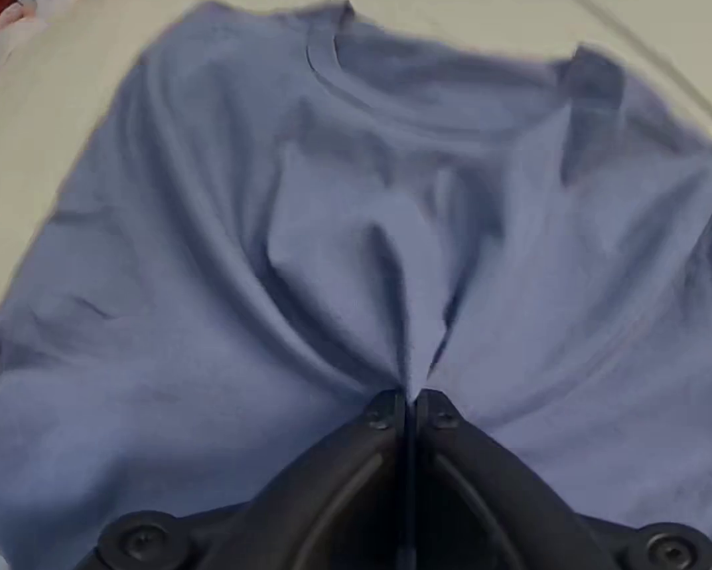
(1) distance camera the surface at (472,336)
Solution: 12.5 centimeters
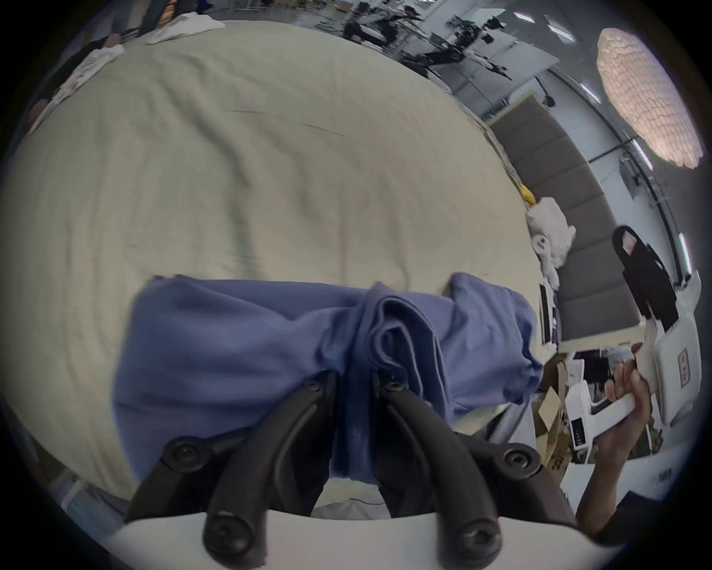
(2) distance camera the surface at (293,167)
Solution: 14.9 centimeters
